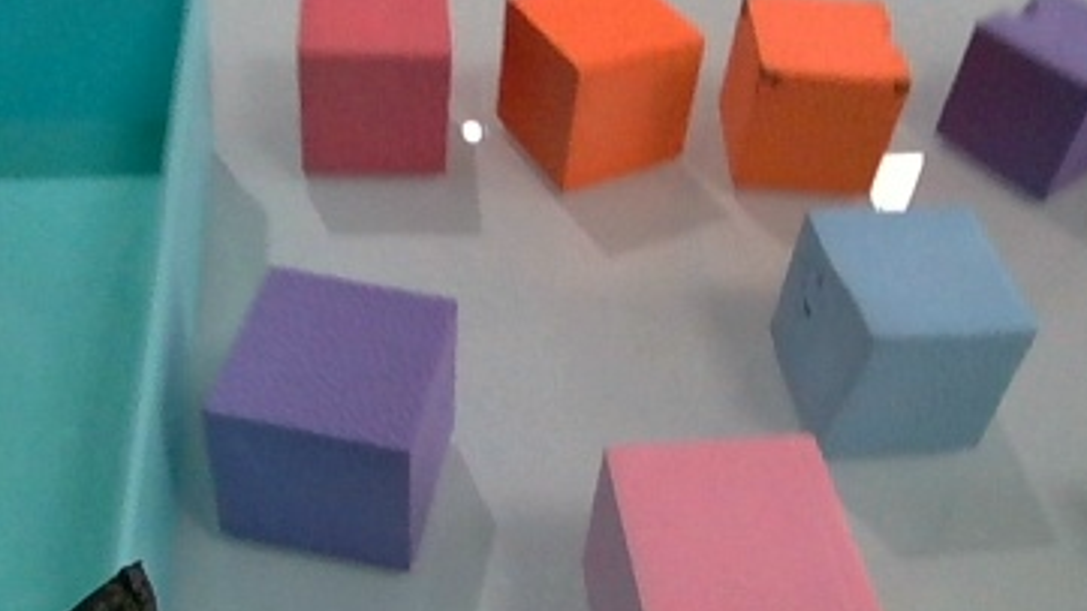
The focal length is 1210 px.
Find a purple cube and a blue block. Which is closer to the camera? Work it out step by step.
Purple cube: pixel (329, 413), depth ≈ 32.2 cm
Blue block: pixel (904, 323), depth ≈ 36.5 cm
Compare the depths: 32.2 < 36.5
Closer to the camera: purple cube
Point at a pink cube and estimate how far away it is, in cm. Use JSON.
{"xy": [730, 594], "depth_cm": 29.1}
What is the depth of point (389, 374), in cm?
33.3
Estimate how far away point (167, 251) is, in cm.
30.6
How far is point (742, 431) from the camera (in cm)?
41.5
